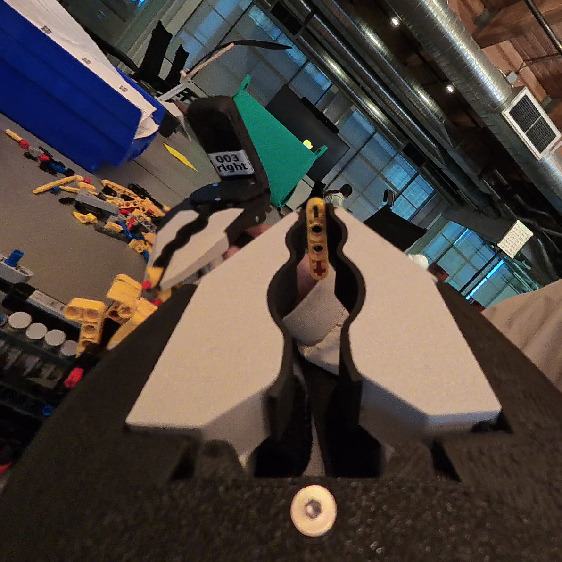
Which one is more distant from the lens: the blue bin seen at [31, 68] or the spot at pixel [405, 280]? the blue bin seen at [31, 68]
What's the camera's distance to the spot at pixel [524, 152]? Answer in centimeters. around 361.6 cm
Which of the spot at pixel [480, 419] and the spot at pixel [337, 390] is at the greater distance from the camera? the spot at pixel [337, 390]
